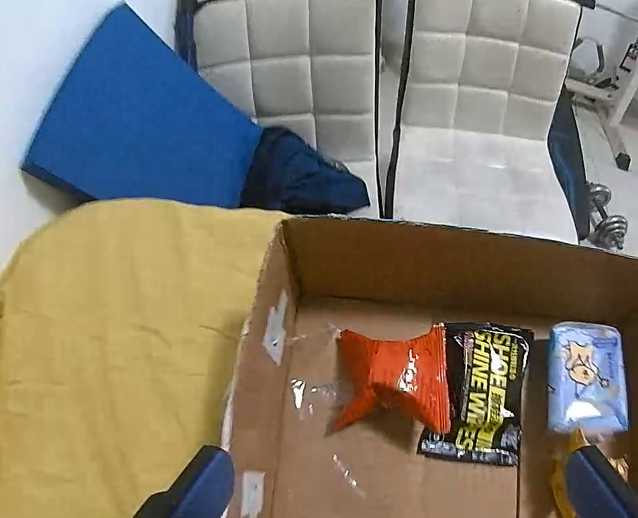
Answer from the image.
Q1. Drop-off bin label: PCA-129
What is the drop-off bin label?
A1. The drop-off bin label is PCA-129.

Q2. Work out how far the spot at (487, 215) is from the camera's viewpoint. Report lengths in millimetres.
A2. 808 mm

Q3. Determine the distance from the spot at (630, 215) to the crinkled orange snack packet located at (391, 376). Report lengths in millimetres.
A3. 1627 mm

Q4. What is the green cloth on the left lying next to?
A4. The cloth is yellow; it's beside the box.

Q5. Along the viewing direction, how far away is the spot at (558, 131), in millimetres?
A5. 1346 mm

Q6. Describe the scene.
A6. Several small packets, including a shiny red-orange one and a black one with yellow lettering, lie in a brown container. A yellow cloth is to its left, and two pale quilted seats stand behind. A blue wedge-shaped cushion leans near the wall, and dumbbells sit on the floor at the right.

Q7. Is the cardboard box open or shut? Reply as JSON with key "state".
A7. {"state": "open"}

